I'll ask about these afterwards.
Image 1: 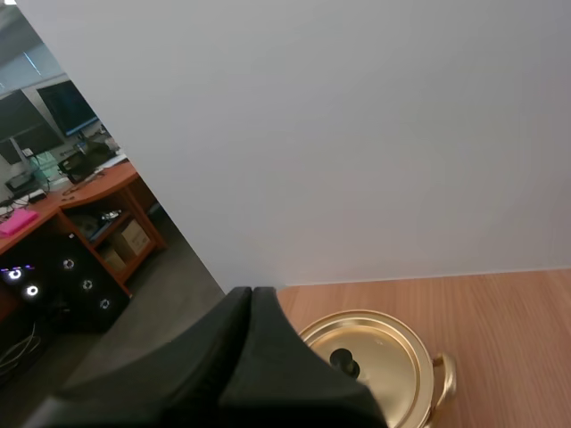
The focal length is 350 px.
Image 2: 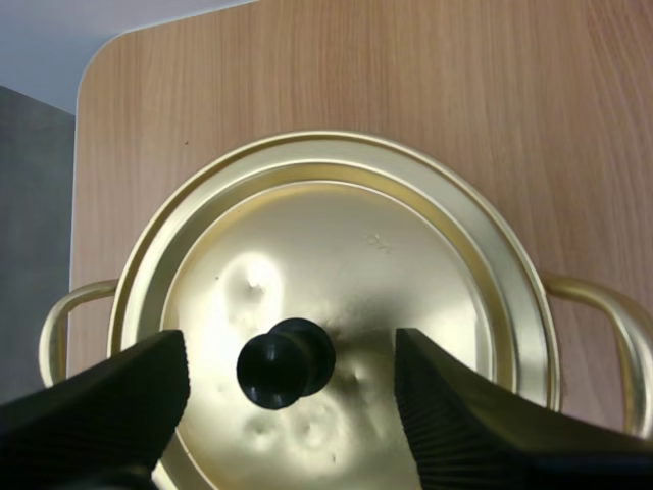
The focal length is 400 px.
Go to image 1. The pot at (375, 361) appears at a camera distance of 0.4m.
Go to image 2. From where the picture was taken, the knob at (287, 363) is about 0.1m away.
